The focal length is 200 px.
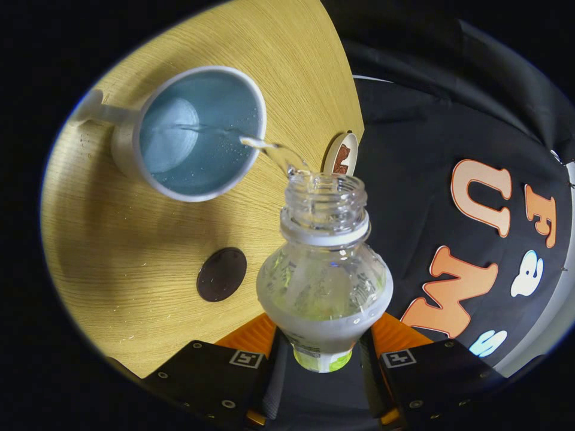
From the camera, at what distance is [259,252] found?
365 mm

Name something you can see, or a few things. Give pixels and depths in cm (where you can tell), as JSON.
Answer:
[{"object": "wooden table", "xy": [116, 239]}, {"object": "white cup", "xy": [188, 134]}, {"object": "dark round coaster", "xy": [221, 274], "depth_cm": 27.2}, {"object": "clear plastic bottle", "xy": [324, 269]}]

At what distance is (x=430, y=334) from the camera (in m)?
0.404

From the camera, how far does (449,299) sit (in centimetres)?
40.8

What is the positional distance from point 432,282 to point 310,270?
0.607 metres

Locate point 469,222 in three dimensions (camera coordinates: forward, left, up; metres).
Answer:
(0.439, -0.588, -0.019)

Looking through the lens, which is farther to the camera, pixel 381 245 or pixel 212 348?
pixel 381 245

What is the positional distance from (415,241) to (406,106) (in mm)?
685

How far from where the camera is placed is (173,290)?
19.8cm

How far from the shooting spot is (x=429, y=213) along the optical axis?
1.674 ft

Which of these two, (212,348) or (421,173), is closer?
(212,348)

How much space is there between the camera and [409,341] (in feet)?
0.213

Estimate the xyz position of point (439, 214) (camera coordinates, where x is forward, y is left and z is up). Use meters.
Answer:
(0.495, -0.483, 0.011)

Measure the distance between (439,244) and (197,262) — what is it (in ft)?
2.082

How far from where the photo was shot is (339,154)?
0.449 metres

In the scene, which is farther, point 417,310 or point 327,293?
point 417,310

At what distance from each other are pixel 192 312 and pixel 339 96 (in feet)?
1.861

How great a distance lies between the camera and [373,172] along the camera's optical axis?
2.054ft
